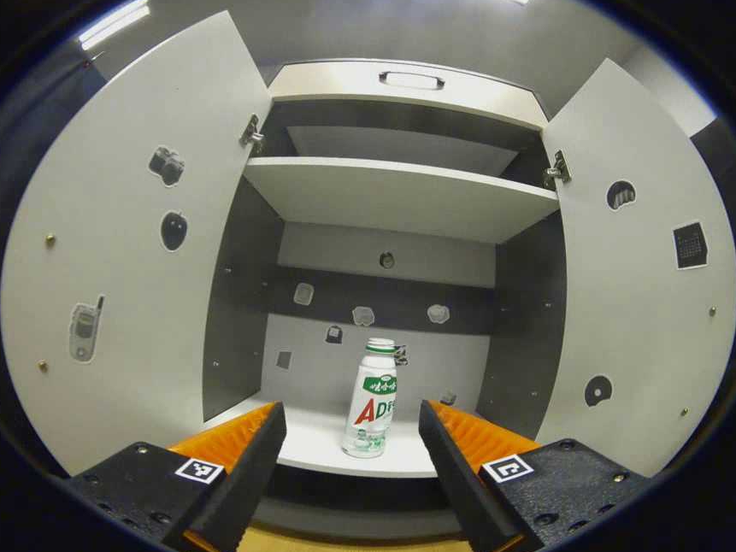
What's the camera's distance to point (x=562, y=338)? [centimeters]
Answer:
That's 29.1 centimeters.
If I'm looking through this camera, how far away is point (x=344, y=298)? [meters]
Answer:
Looks like 0.566 meters.
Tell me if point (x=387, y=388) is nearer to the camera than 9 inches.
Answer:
no
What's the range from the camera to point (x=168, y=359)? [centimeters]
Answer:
Approximately 21.4 centimeters.
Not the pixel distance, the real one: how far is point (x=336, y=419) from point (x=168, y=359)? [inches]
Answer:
approx 13.9 inches
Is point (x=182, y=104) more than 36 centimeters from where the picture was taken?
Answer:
no
